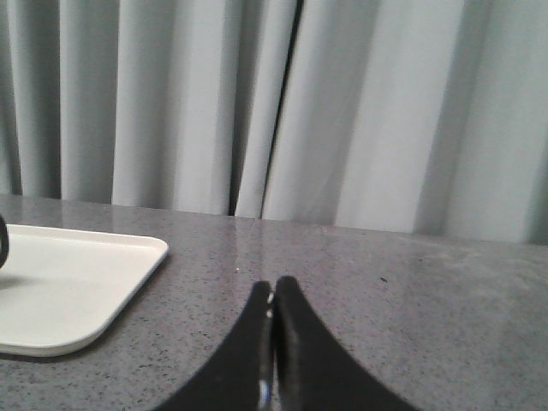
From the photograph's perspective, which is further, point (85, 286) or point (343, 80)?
point (343, 80)

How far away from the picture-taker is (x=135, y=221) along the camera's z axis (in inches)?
23.45

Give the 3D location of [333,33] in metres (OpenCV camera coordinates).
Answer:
(0.087, -0.227, 0.595)

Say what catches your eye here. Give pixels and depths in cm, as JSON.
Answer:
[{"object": "plate", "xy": [85, 283], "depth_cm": 39.8}]

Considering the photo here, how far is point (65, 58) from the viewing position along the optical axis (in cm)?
62.6

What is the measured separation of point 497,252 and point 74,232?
556mm

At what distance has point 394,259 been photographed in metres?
0.534

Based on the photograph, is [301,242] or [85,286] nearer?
[85,286]

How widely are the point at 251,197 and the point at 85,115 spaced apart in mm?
292

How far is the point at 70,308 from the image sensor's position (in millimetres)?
354

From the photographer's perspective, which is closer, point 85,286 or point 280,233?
point 85,286

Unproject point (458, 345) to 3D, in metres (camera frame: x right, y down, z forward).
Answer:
(0.155, 0.124, 0.351)

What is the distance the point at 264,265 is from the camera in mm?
482

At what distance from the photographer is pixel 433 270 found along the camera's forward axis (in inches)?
20.14

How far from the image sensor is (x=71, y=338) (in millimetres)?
314

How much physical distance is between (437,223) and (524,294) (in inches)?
8.46

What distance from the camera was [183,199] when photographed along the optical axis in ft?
2.223

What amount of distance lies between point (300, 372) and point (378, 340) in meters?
0.303
